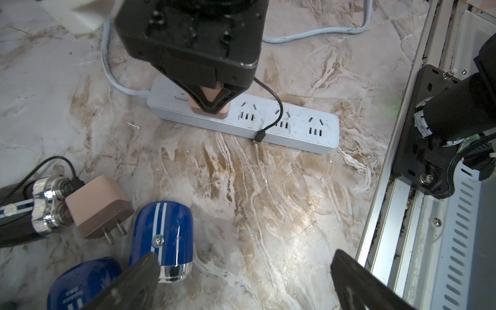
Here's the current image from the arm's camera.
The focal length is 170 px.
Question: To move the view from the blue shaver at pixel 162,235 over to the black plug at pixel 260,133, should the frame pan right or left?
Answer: right

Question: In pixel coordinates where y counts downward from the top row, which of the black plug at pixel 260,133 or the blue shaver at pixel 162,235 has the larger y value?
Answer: the blue shaver

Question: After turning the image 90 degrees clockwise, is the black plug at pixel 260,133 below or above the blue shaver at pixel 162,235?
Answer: below

